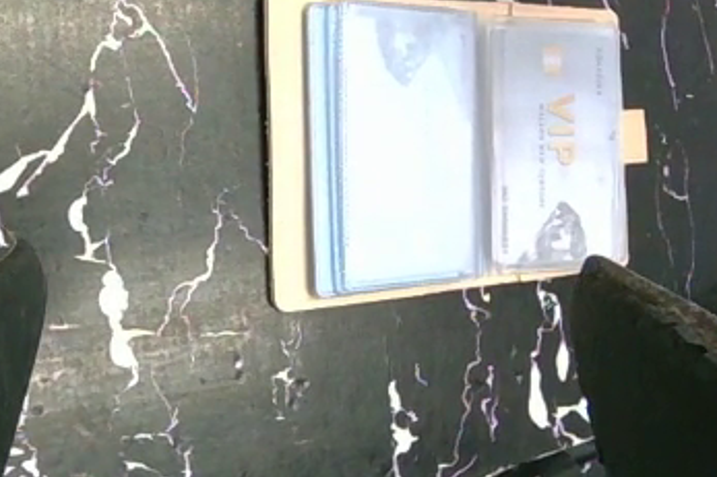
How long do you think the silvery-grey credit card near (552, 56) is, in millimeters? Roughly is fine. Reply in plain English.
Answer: Tip to tip, the silvery-grey credit card near (552, 56) measures about 92 mm.
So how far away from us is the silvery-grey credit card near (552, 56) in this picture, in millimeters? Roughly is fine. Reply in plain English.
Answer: The picture puts the silvery-grey credit card near (552, 56) at a depth of 334 mm.
